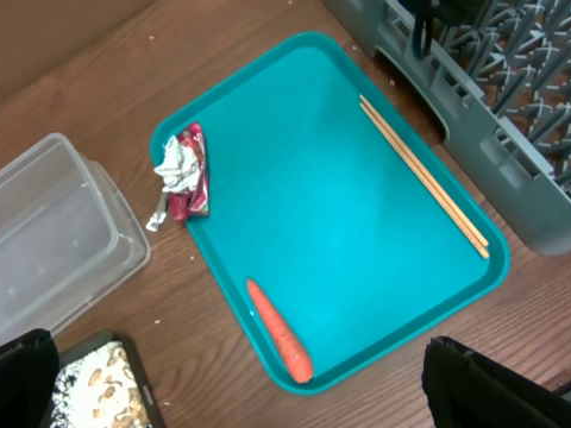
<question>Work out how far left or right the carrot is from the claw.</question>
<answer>Right by 5.8 cm</answer>
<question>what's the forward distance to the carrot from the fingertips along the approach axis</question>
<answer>24.1 cm</answer>
